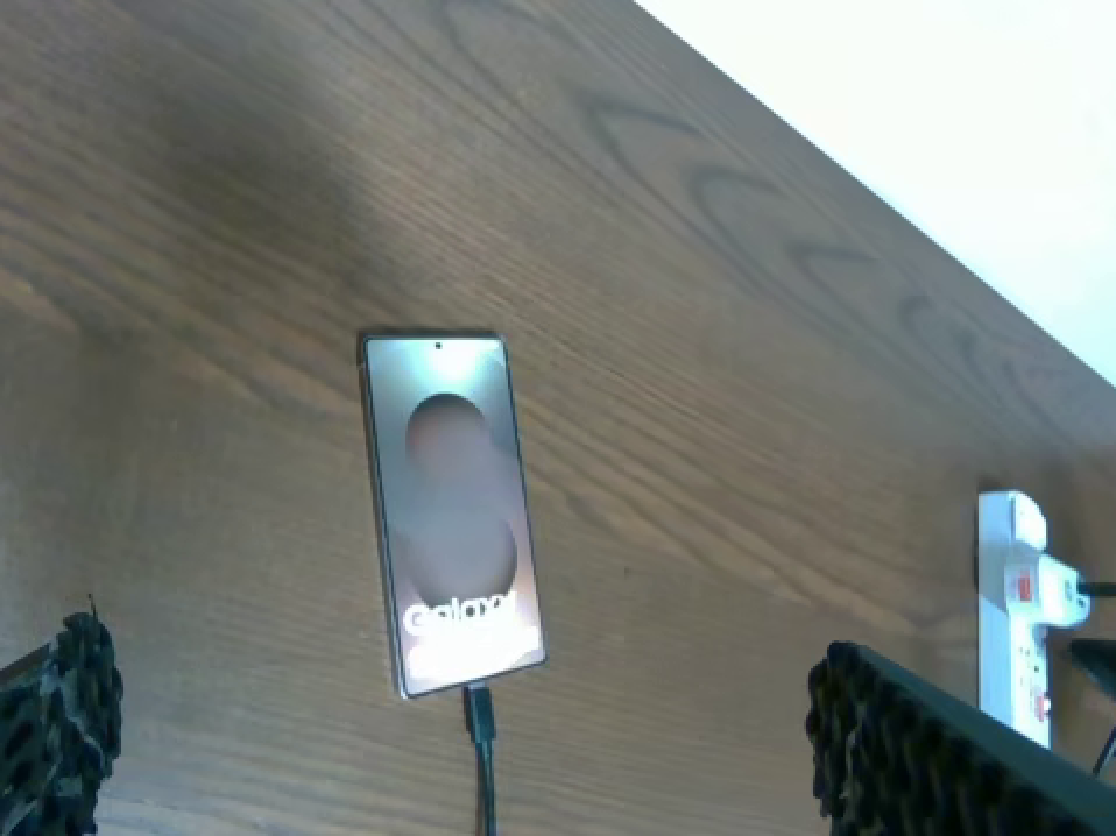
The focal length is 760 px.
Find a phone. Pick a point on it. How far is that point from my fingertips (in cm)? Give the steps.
Where the fingertips would meet: pixel (474, 686), depth: about 9.5 cm
Phone: pixel (436, 378), depth: about 36.0 cm
Ahead = object depth - fingertip depth = 36.0 - 9.5 = 26.5 cm
Right of the fingertips: about -2.1 cm
Down from the fingertips: about -5.3 cm
Straight-line distance = sqrt(ahead^2 + right^2 + down^2) = sqrt(26.5^2 + (-2.1)^2 + (-5.3)^2) = 27.1 cm
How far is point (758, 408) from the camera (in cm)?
49.4
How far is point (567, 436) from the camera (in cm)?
40.7
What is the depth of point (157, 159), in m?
0.318
